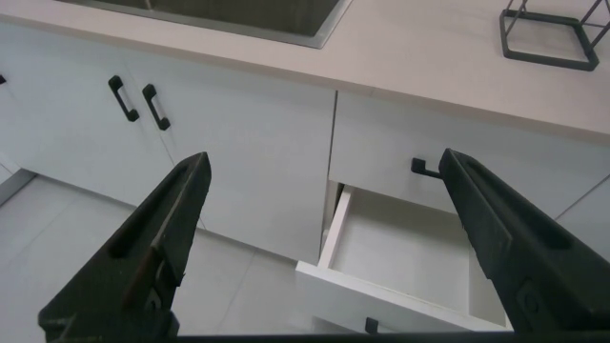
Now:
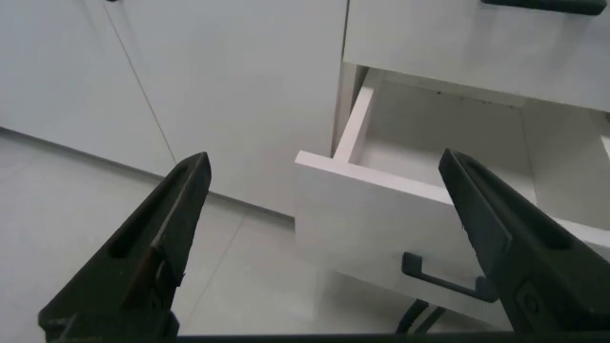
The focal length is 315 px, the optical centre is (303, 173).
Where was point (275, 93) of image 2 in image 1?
[282, 193]
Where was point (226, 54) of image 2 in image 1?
[247, 169]
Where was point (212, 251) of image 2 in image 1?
[228, 284]
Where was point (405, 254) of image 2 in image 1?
[367, 319]
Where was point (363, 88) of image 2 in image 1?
[343, 192]
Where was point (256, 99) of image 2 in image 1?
[268, 194]
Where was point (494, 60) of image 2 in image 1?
[424, 198]
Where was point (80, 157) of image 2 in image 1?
[114, 201]
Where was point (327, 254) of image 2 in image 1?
[318, 312]
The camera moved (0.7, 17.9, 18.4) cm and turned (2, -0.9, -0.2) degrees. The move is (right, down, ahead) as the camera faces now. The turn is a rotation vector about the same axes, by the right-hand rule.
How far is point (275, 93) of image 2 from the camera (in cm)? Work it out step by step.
In image 1: (282, 193)
Lens distortion: small
With the camera's turn undone = (282, 193) rotated by (-2, 0.9, 0.2) degrees = (287, 204)
Disparity in y = 204 - 93 = 111 px
Pixels from centre = 204 - 173 = 31 px
Depth = (focal length * move down - pixels from centre * move ahead) / disparity = (315 * 17.9 - 31 * 18.4) / 111 = (5638.5 - 570.4) / 111 = 5068.1 / 111 = 45.7 cm
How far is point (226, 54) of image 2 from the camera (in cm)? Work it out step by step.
In image 1: (247, 169)
Lens distortion: small
With the camera's turn undone = (247, 169) rotated by (-2, 0.9, 0.2) degrees = (252, 180)
Disparity in y = 180 - 54 = 126 px
Pixels from centre = 180 - 173 = 7 px
Depth = (focal length * move down - pixels from centre * move ahead) / disparity = (315 * 17.9 - 7 * 18.4) / 126 = (5638.5 - 128.8) / 126 = 5509.7 / 126 = 43.7 cm
